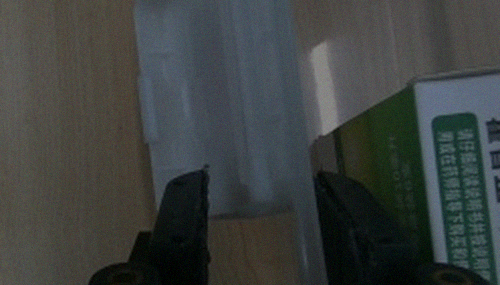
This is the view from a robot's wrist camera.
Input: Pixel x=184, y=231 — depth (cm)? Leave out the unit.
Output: 7.7
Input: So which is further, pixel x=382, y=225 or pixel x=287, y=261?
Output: pixel x=287, y=261
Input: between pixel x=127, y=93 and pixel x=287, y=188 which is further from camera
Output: pixel x=127, y=93
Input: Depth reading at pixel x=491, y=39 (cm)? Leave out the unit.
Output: 19.0
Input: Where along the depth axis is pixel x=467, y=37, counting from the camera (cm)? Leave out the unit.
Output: 19.0
